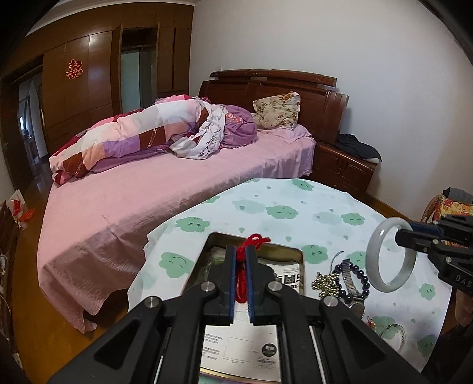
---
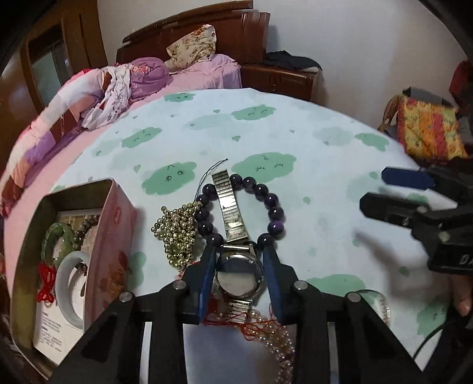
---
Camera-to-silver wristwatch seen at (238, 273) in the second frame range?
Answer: Approximately 116 millimeters.
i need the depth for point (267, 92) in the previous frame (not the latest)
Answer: Approximately 1617 millimeters.
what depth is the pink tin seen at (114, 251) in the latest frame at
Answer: Approximately 118 millimeters.
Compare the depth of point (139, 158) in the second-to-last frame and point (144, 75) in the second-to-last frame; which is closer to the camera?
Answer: Point (139, 158) in the second-to-last frame.
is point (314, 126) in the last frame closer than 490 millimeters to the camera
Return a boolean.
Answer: True
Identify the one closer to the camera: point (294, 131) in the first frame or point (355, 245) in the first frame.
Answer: Point (355, 245) in the first frame.
